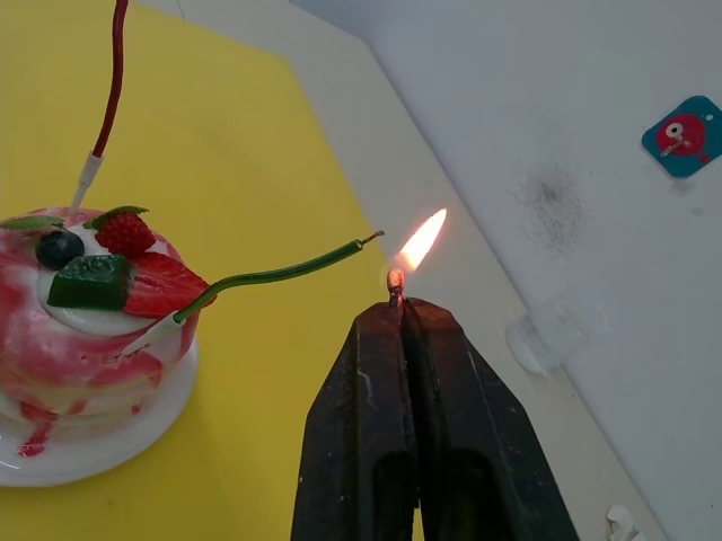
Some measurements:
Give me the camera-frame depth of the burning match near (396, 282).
~10.5 cm

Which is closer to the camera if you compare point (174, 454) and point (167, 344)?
Point (167, 344)

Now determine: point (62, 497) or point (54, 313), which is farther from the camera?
Point (62, 497)

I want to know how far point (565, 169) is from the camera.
~59.0 cm

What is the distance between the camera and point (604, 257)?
~55.7 cm

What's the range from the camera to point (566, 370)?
~58.2 cm

